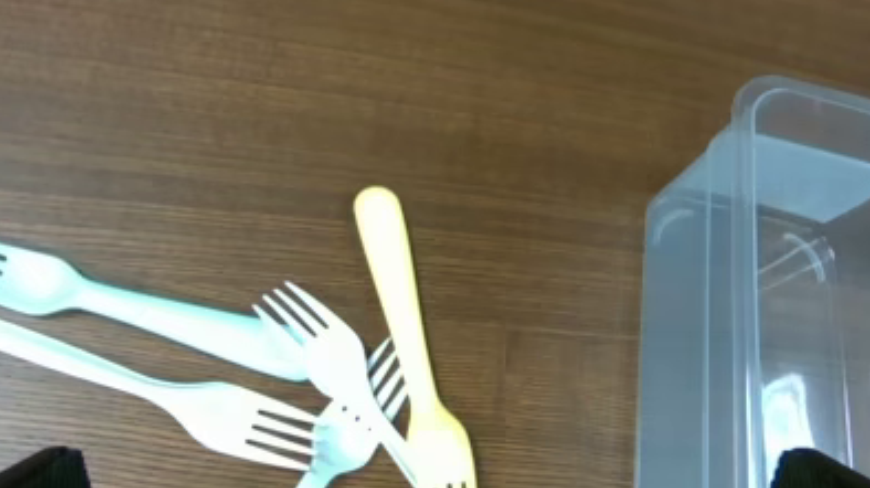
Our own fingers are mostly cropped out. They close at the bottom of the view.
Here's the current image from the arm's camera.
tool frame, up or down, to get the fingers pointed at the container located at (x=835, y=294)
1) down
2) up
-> 1)
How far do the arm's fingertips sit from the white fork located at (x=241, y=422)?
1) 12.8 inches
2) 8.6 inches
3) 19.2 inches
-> 2)
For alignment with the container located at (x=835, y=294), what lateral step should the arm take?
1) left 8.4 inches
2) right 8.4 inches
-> 2)
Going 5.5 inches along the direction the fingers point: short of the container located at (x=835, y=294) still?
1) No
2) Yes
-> 2)
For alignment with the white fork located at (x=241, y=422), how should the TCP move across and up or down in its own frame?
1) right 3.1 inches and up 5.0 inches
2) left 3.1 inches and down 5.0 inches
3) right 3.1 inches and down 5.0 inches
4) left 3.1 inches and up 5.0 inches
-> 2)
